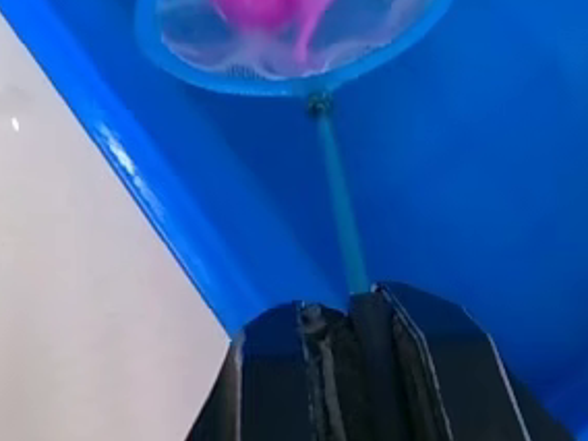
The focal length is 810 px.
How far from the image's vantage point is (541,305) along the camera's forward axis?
195 millimetres

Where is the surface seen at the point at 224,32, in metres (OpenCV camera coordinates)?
(-0.015, -0.042, 0.183)

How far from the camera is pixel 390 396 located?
73mm

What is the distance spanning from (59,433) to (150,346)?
0.042 m

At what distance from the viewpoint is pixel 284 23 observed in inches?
7.21

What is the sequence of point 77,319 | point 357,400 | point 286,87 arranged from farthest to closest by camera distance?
point 77,319 → point 286,87 → point 357,400

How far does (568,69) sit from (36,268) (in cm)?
17.0

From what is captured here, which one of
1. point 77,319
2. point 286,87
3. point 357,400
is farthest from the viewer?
point 77,319

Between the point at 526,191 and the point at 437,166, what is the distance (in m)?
0.023

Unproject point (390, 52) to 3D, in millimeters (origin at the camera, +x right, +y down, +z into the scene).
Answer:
(21, -36, 178)

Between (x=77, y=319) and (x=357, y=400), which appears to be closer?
(x=357, y=400)

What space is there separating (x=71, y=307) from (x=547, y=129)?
0.497ft

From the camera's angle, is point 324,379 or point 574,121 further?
point 574,121

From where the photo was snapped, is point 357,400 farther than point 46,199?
No

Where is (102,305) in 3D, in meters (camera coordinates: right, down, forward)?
(-0.060, 0.026, 0.251)

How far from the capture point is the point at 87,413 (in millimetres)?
249

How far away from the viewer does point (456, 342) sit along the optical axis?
0.074 meters

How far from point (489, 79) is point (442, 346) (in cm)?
14.8

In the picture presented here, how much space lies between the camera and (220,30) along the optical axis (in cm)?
18.3

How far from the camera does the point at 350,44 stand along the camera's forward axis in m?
0.179

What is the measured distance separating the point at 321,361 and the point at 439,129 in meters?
0.143

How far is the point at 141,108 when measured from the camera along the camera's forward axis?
0.172 metres

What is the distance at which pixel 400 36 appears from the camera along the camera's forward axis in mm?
177
